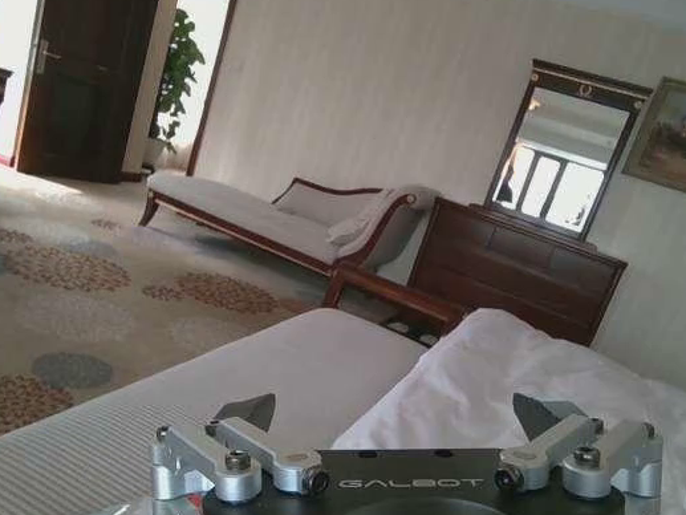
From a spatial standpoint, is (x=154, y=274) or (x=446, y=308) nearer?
(x=446, y=308)

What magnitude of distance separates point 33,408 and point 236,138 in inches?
120.40

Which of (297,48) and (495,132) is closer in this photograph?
(495,132)

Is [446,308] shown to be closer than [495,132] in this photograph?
Yes

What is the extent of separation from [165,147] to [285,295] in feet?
10.247

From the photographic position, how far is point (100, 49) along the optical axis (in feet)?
13.964

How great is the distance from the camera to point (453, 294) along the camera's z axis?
10.598 feet

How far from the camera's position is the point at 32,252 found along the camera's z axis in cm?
262.5

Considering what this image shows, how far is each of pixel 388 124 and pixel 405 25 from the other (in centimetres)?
67.6

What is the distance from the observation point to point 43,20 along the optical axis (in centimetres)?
384.4

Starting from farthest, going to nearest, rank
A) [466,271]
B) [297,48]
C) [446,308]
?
[297,48], [466,271], [446,308]

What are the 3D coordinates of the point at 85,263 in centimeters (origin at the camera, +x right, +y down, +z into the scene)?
(-130.6, 3.3, 271.0)

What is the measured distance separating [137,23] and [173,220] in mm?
1718

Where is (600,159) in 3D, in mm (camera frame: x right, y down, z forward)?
(1639, -620, 3274)

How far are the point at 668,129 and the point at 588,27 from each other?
81.5cm

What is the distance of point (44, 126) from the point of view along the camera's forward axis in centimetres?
409.4

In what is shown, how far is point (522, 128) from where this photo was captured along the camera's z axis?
11.265 ft

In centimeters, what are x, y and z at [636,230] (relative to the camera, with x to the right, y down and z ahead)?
(187.1, -17.4, 324.8)

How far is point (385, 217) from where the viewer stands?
3076mm

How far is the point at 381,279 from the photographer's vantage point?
1851mm

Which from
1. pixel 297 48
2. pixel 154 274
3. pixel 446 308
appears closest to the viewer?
pixel 446 308

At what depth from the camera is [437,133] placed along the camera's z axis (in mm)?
3673

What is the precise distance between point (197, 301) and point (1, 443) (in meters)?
1.953
